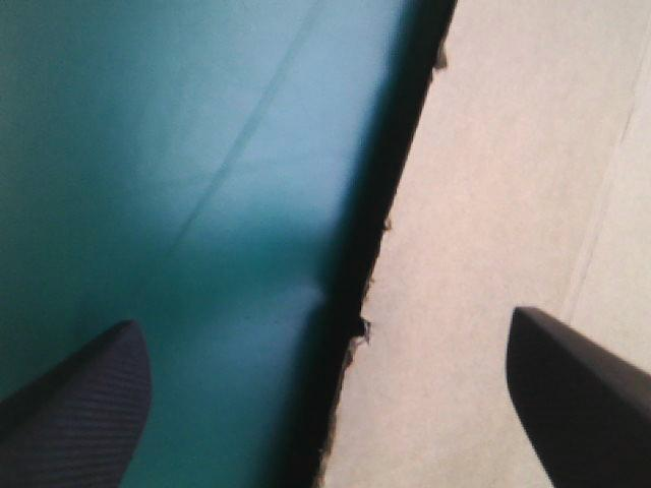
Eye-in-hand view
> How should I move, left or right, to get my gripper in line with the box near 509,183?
The answer is right.
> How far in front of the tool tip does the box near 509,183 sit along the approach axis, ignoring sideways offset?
Something like 0.075 meters.
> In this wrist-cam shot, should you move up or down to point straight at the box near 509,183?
Should be up.
